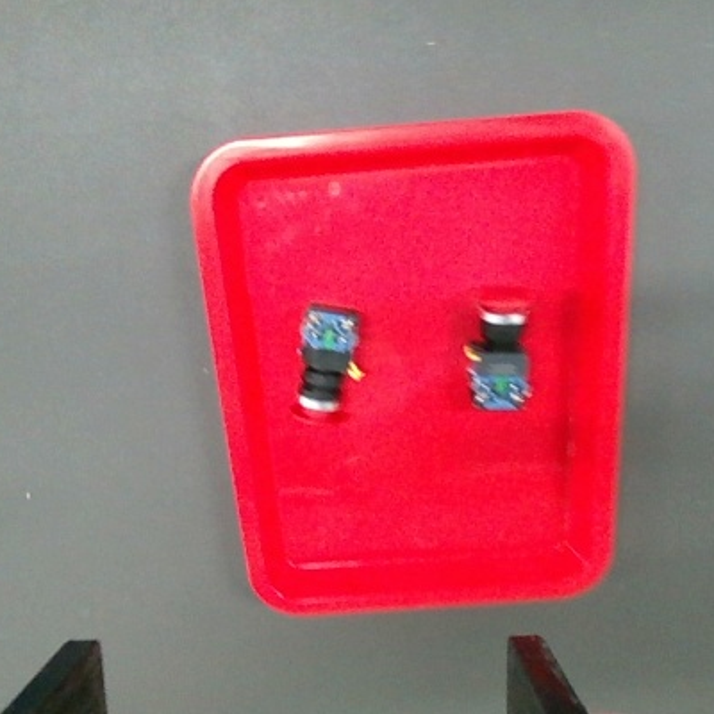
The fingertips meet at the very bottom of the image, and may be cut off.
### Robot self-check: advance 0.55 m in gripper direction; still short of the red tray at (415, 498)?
No

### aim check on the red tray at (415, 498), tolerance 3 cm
No

